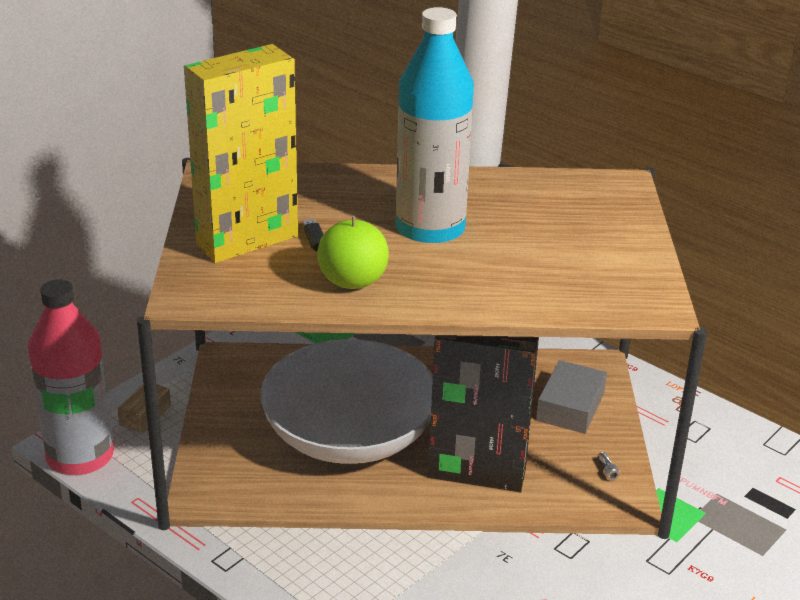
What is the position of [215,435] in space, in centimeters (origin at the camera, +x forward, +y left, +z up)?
(141.7, 19.3, -14.2)

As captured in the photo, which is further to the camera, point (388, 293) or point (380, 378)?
point (380, 378)

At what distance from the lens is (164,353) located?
2029 millimetres

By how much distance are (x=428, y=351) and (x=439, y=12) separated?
466 millimetres

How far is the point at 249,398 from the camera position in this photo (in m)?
1.469

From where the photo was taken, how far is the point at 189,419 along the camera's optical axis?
1437 millimetres

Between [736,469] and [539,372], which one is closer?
[736,469]

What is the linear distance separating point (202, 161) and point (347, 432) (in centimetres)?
35.8

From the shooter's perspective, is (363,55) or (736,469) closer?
(736,469)

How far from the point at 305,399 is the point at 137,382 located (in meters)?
0.198

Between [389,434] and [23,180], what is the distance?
24.06 inches

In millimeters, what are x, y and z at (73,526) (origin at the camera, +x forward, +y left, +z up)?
(2022, 488, -339)

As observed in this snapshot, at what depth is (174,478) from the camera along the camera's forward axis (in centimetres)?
136.0

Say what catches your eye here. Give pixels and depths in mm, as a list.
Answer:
- box [242, 150]: 1212 mm
- bowl [348, 400]: 1462 mm

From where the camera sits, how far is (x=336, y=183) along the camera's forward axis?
138.8 cm

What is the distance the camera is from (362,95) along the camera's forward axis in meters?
4.215

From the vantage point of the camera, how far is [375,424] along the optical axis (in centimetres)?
143.1

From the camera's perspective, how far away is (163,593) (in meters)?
2.264
